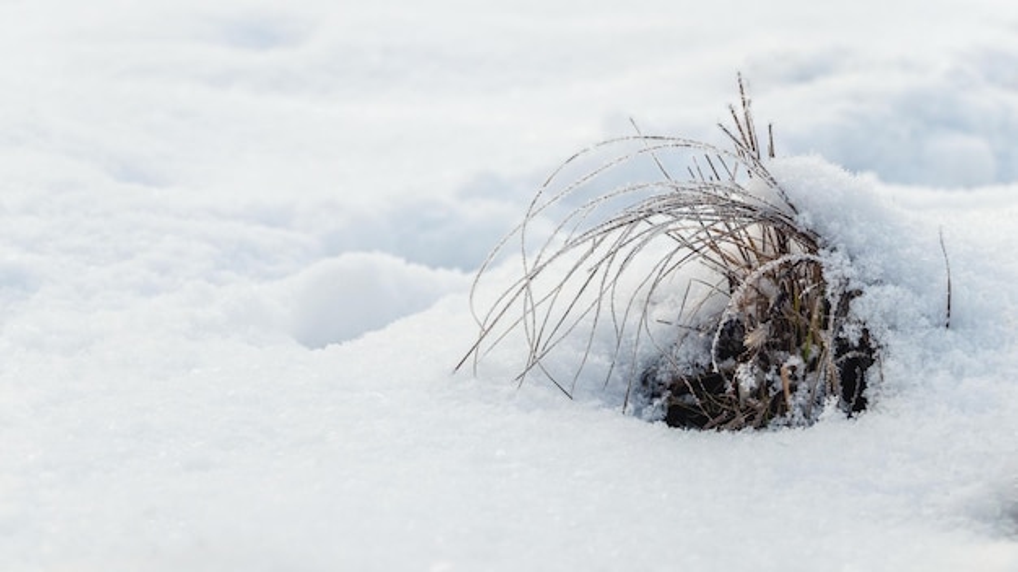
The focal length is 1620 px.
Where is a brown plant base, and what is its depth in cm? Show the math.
Pixel: (758, 408)
Edges: (651, 397), (865, 377)
Size in pixels = √((865 - 651)² + (397 - 377)²) = 215 px
True size ≈ 17.4 cm
Distance = focal length × true size / size in pixels = 1620 × 17.4 / 215 = 131.1 cm
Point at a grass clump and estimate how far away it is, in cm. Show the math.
Pixel: (690, 260)
Edges: (517, 228), (875, 355)
Size in pixels = √((875 - 517)² + (355 - 228)²) = 380 px
True size ≈ 31.2 cm
Distance = focal length × true size / size in pixels = 1620 × 31.2 / 380 = 133.0 cm
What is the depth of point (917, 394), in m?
1.228
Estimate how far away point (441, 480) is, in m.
1.150
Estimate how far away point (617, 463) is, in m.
1.187
